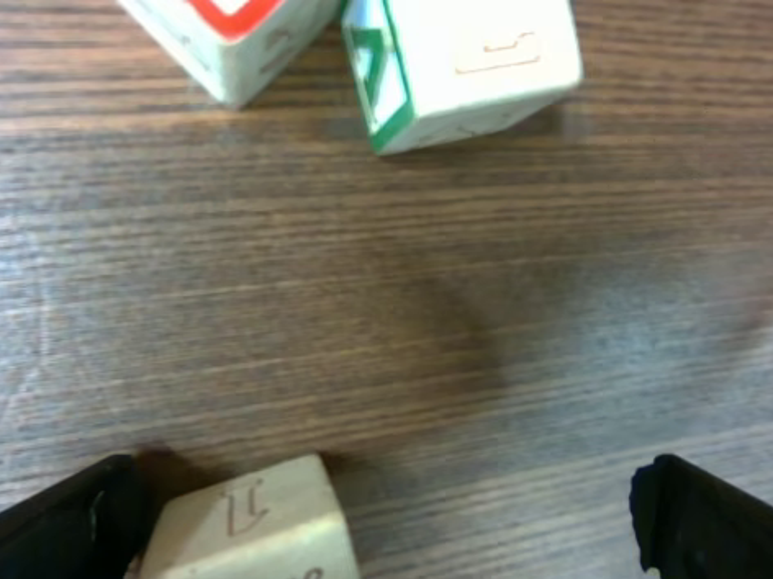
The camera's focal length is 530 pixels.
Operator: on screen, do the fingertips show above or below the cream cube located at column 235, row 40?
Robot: below
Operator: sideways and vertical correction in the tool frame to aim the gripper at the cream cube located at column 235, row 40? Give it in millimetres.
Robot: 21 left, then 72 up
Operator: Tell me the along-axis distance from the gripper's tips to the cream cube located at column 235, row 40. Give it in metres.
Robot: 0.009
